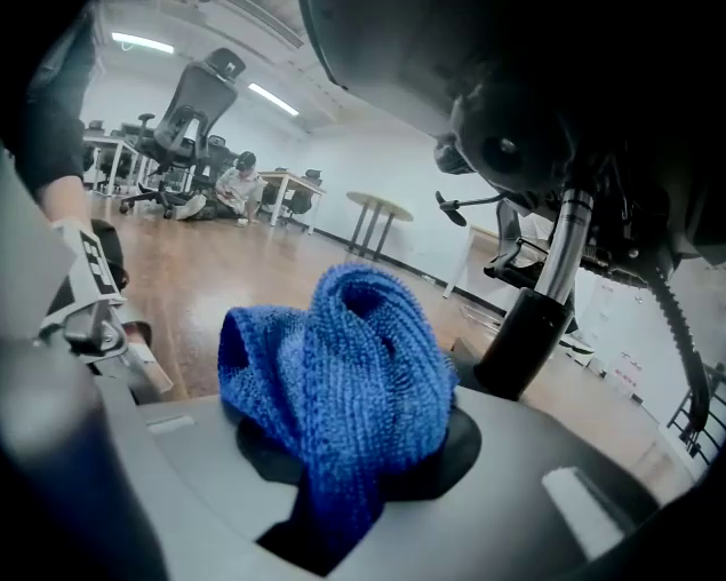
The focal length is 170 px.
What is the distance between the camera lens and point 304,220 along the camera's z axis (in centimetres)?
306.9

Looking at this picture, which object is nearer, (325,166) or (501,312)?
(501,312)

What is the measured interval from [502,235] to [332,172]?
3.036 m

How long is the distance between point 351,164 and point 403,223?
1.523m

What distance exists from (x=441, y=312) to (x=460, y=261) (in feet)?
3.084

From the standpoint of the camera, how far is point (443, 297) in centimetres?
157.8

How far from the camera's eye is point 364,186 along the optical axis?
105.53 inches

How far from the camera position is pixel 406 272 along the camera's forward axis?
2347mm

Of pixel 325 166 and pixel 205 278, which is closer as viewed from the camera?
pixel 205 278

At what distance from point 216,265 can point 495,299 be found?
289.6 cm

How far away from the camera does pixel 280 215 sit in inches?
111.73

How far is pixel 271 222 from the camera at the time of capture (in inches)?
83.16

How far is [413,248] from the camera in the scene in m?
2.542

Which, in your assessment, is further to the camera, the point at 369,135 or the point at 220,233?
the point at 369,135

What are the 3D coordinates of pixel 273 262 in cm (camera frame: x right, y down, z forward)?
(-45.1, -14.0, 80.6)

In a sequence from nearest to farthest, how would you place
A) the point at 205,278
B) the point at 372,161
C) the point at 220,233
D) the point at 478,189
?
the point at 205,278
the point at 220,233
the point at 478,189
the point at 372,161

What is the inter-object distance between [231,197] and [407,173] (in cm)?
251.4

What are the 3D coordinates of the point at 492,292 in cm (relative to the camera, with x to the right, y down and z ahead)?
(182.1, 3.5, 210.7)

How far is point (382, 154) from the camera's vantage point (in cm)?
249.3

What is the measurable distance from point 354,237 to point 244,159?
5.941ft

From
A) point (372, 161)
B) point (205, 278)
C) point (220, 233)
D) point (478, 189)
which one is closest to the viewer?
point (205, 278)

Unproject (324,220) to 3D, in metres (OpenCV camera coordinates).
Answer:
(-0.719, -1.301, 3.002)

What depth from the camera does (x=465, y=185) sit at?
6.886 feet
